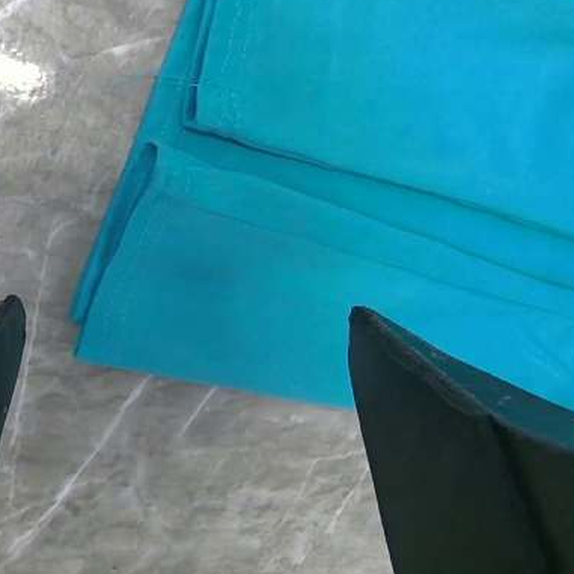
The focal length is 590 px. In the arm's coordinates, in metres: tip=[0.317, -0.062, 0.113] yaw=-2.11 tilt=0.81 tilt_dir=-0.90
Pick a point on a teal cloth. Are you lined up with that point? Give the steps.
Teal cloth: pixel (395, 124)
Spot straight below the gripper: (113, 261)
Gap right in the picture ≈ 0.128 m
Gap up in the picture ≈ 0.058 m
Picture right, in the arm's axes = (cos(yaw), sin(yaw)) = (cos(-2.11), sin(-2.11)) = (-0.513, -0.858)
Picture up, in the arm's axes = (-sin(yaw), cos(yaw)) = (0.858, -0.513)
Move = gap right × picture right + gap up × picture up = 0.128 × (-0.513, -0.858) + 0.058 × (0.858, -0.513) = (-0.016, -0.140) m
Goal = tip + move = (0.317, -0.062) + (-0.016, -0.140) = (0.301, -0.202) m
Distance to move = √((-0.016)² + (-0.140)²) = 0.141 m
Lined up (within 0.02 m)? 0.141 ≥ 0.02, so no
